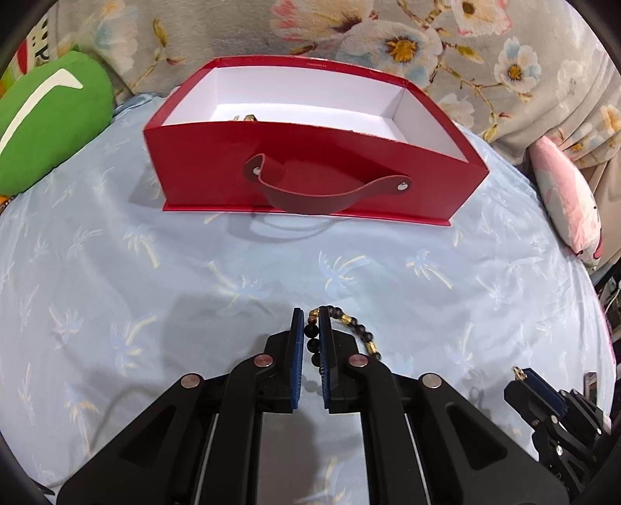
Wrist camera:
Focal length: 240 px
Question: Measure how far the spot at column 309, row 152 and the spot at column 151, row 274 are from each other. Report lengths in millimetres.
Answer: Around 157 mm

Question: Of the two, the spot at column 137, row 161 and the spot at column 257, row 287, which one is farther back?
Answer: The spot at column 137, row 161

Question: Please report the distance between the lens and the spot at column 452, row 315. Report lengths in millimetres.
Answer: Around 183 mm

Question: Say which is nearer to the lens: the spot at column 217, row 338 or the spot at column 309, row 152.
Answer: The spot at column 217, row 338

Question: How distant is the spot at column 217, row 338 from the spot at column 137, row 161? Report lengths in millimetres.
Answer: Around 258 mm

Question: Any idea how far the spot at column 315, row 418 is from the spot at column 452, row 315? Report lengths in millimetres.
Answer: Around 147 mm

